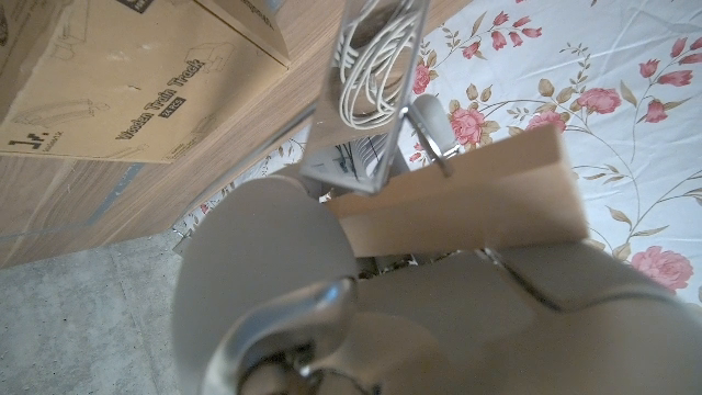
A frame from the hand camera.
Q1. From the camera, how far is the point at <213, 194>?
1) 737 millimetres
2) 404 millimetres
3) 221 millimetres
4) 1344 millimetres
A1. 1

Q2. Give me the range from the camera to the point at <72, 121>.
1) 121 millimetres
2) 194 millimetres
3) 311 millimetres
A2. 2

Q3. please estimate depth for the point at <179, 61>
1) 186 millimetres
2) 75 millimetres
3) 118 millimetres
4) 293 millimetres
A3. 1

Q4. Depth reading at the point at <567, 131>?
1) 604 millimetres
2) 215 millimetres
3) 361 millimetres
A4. 3

